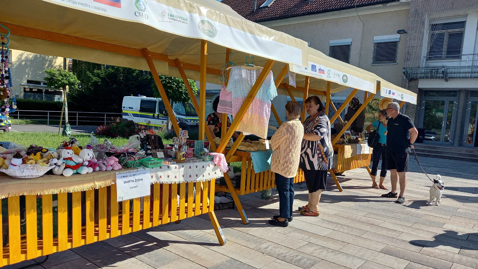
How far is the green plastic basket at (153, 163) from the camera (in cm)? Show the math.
Opposite edges: (140, 162), (162, 162)
Real size ≈ 21.1 cm
Size in pixels = 162 − 140 = 22 px
Focal length ≈ 310 px
Distance = focal length × real size ÷ size in pixels = 310 × 21.1 ÷ 22 = 297.3 cm
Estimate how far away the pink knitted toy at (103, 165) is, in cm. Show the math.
Opposite edges: (97, 161), (111, 169)
Real size ≈ 14.7 cm
Size in pixels = √((111 − 97)² + (169 − 161)²) = 16 px
Distance = focal length × real size ÷ size in pixels = 310 × 14.7 ÷ 16 = 284.8 cm
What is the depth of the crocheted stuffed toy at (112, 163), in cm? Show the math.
Opposite edges: (109, 157), (119, 169)
Real size ≈ 14.3 cm
Size in pixels = √((119 − 109)² + (169 − 157)²) = 16 px
Distance = focal length × real size ÷ size in pixels = 310 × 14.3 ÷ 16 = 277.1 cm
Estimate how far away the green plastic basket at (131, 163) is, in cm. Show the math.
Opposite edges: (122, 164), (141, 163)
Real size ≈ 17.8 cm
Size in pixels = √((141 − 122)² + (164 − 163)²) = 19 px
Distance = focal length × real size ÷ size in pixels = 310 × 17.8 ÷ 19 = 290.4 cm
